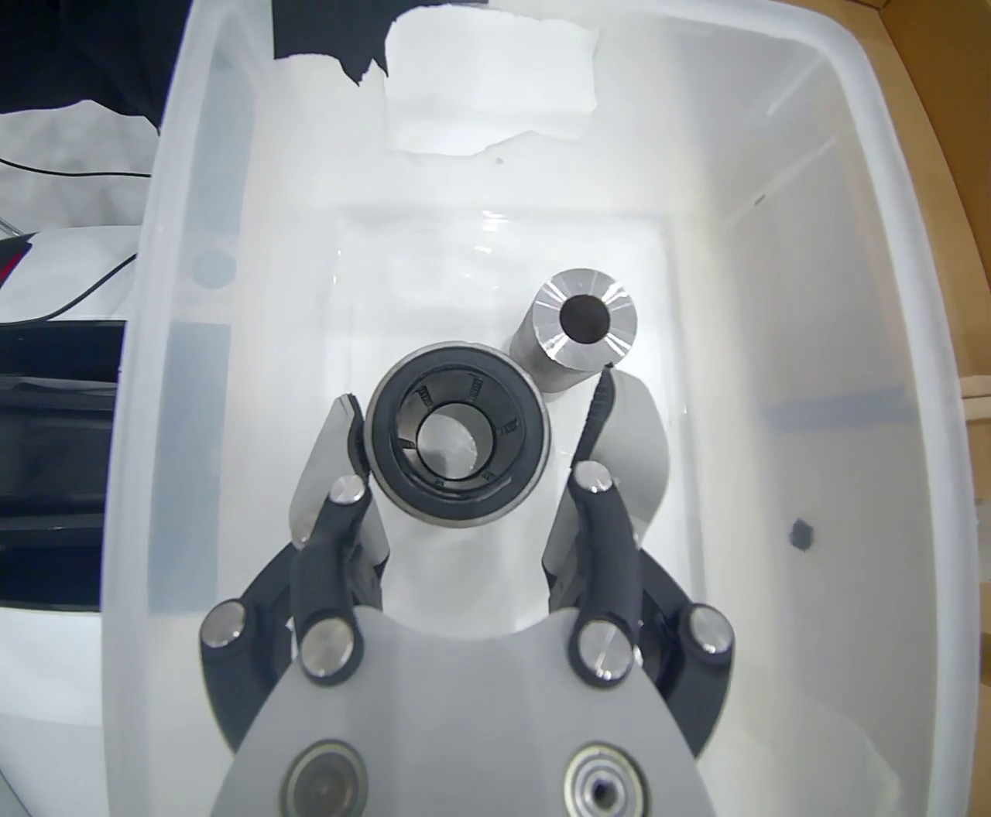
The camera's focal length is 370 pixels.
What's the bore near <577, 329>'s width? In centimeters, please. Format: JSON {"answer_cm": 1.8}
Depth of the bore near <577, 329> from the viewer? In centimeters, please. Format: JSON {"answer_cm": 13.1}
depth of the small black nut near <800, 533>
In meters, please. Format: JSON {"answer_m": 0.117}
